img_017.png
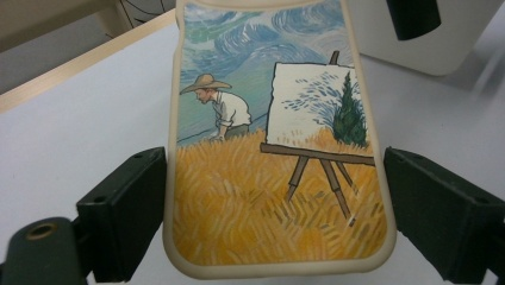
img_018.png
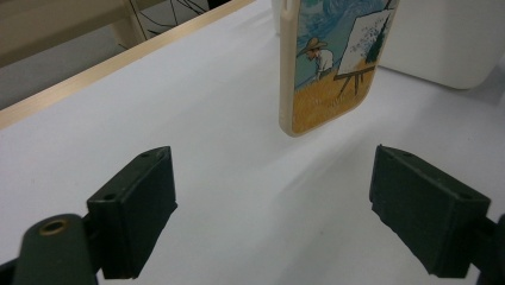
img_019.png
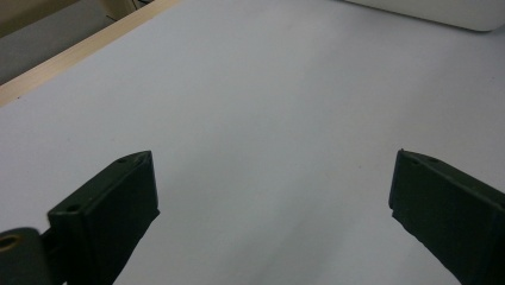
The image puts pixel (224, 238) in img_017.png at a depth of 0.078 m.
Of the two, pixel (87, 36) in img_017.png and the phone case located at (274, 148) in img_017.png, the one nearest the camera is the phone case located at (274, 148) in img_017.png.
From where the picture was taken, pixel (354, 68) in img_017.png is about 0.100 m away.
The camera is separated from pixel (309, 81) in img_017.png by 0.099 m.
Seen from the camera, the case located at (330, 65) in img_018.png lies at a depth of 0.171 m.
